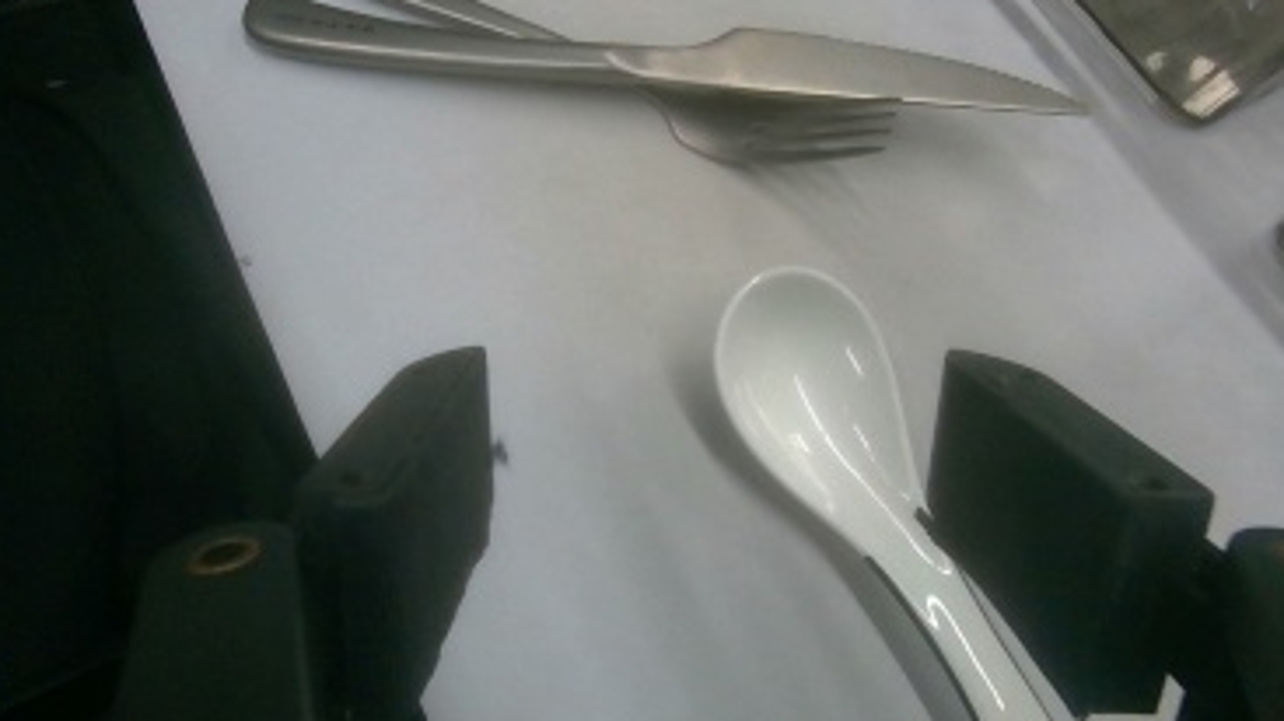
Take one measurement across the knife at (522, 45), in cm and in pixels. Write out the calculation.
Actual size ≈ 21.6 cm
Opposite edges: (245, 25), (1037, 84)
Size in pixels = √((1037 - 245)² + (84 - 25)²) = 794 px
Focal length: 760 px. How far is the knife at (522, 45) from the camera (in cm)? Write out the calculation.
Depth = focal length · actual size / size in pixels = 760 · 21.6 / 794 = 20.7 cm
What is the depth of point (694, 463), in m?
0.183
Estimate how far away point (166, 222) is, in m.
0.234
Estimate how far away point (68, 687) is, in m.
0.180
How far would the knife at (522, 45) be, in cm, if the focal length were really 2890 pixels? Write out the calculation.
Depth = focal length · actual size / size in pixels = 2890 · 21.6 / 794 = 78.6 cm
